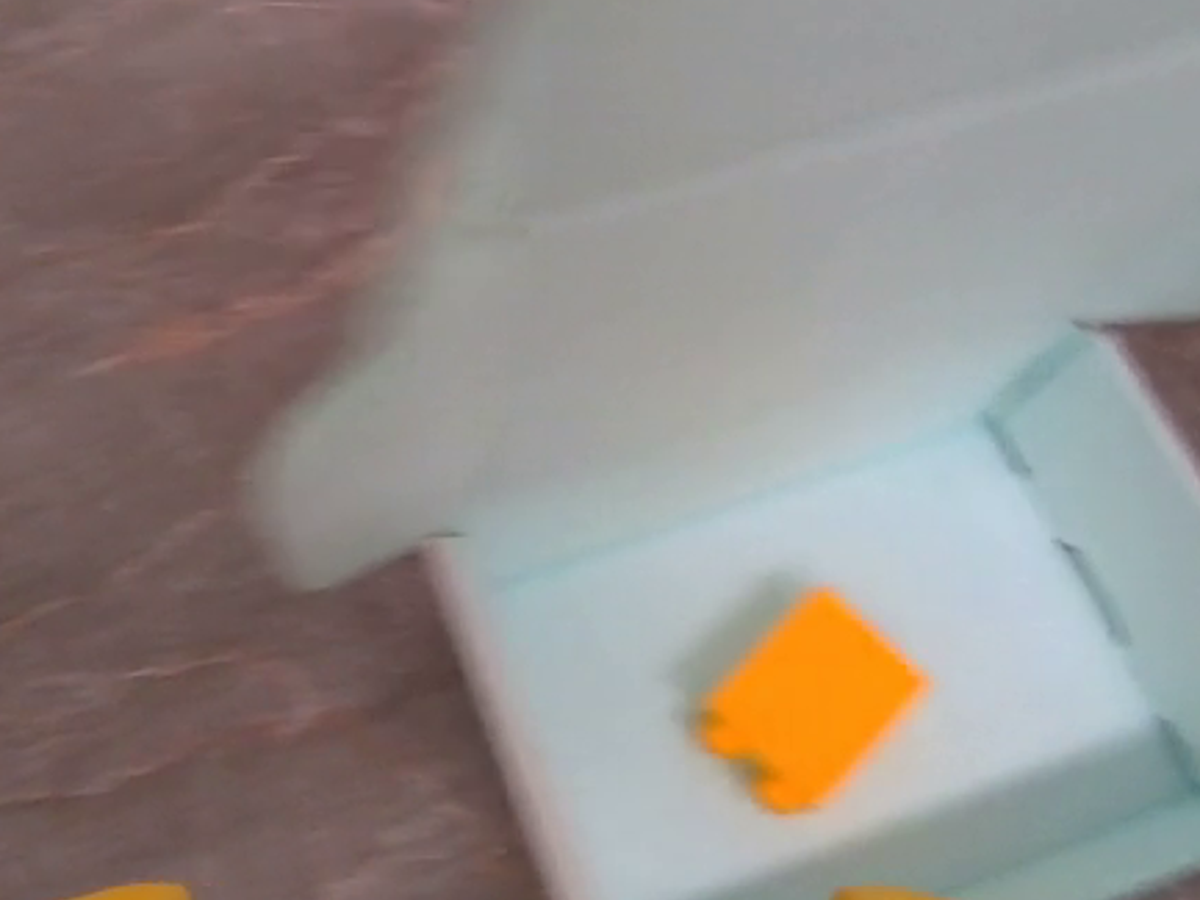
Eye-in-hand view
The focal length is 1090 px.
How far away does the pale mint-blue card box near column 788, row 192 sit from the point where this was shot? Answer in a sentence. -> It's about 136 mm away.
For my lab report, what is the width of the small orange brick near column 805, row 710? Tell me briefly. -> The small orange brick near column 805, row 710: about 40 mm.
